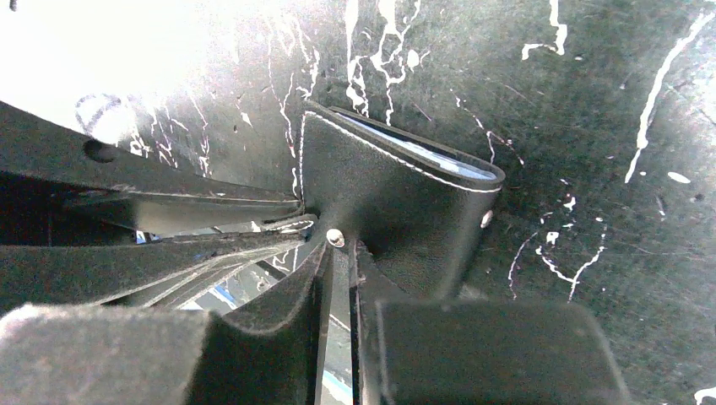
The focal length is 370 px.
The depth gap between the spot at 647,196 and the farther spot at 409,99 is 0.028 metres.
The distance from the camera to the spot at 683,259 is 0.099 metres.
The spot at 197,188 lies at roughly 0.137 metres from the camera.
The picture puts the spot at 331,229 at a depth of 0.159 metres.
